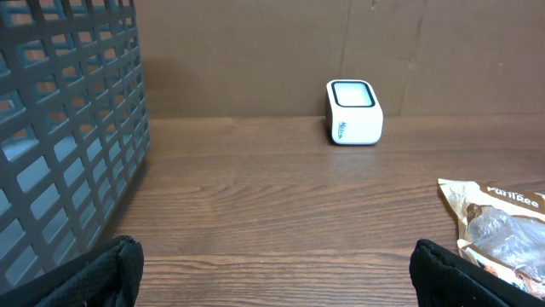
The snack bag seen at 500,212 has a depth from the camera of 29.4 centimeters.
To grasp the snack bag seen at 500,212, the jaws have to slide right.
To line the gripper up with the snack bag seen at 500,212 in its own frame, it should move 24.4 centimeters right and 11.4 centimeters down.
